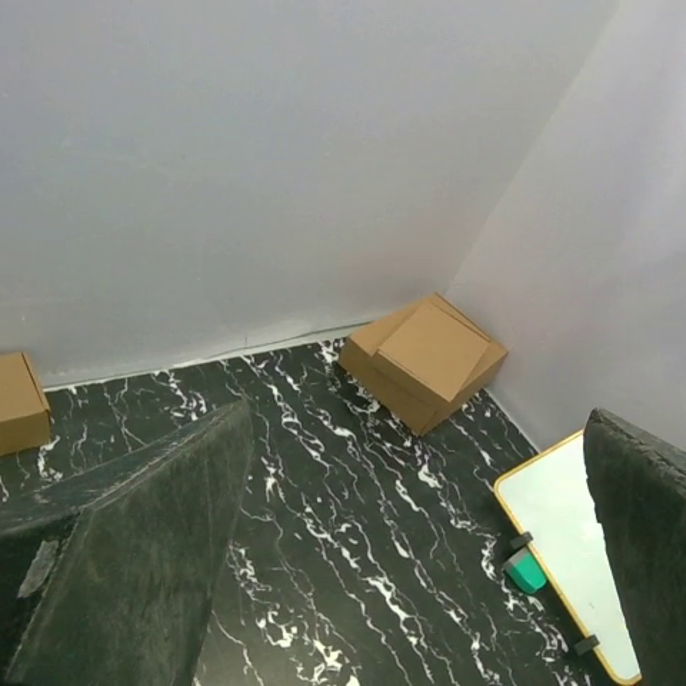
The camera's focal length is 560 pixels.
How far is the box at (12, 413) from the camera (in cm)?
62.4
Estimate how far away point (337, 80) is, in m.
0.653
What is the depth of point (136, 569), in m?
0.090
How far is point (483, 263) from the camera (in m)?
1.065
